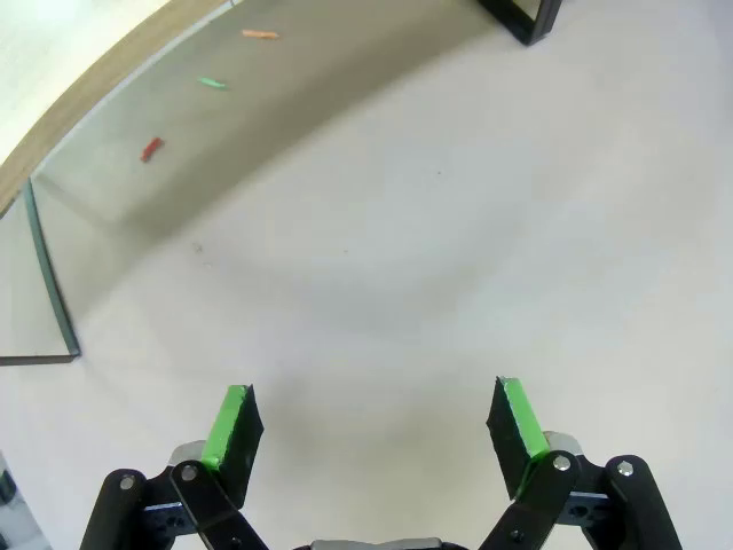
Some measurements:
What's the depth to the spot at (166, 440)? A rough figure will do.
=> approximately 24 centimetres
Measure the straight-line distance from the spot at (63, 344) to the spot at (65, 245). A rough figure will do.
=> approximately 8 centimetres
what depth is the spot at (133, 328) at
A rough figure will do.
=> approximately 25 centimetres
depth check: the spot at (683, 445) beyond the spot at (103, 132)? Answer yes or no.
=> no
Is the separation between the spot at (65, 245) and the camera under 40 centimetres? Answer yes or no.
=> yes
